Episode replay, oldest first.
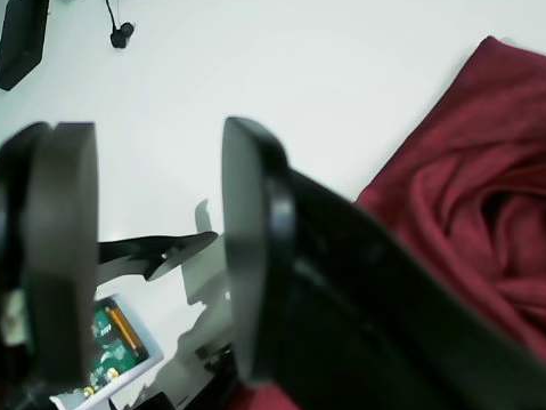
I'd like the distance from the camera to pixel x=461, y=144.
0.298 m
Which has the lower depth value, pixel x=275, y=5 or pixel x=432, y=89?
pixel x=432, y=89
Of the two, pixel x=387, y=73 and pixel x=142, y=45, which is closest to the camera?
pixel x=387, y=73
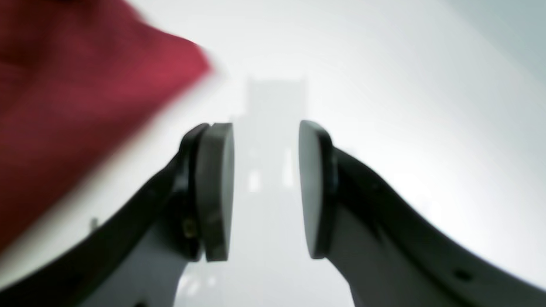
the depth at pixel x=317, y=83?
0.181 m
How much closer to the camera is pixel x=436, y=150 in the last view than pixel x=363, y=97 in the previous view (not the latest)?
0.156 m
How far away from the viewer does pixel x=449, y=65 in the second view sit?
0.198 m
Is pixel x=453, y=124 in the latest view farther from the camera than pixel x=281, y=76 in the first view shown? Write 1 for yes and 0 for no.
0
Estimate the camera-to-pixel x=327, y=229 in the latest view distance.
0.088 m
